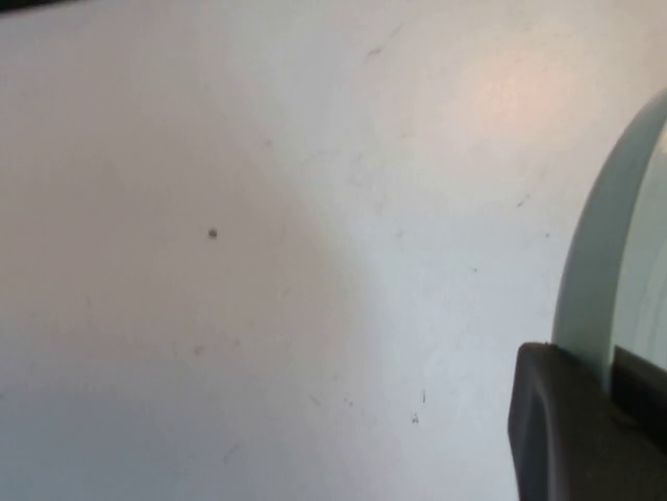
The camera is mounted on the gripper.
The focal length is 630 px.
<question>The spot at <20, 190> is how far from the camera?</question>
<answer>0.239m.</answer>
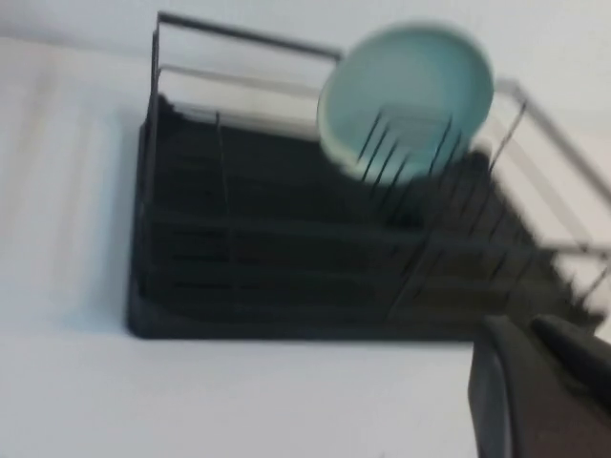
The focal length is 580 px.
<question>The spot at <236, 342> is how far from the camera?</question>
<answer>0.470m.</answer>
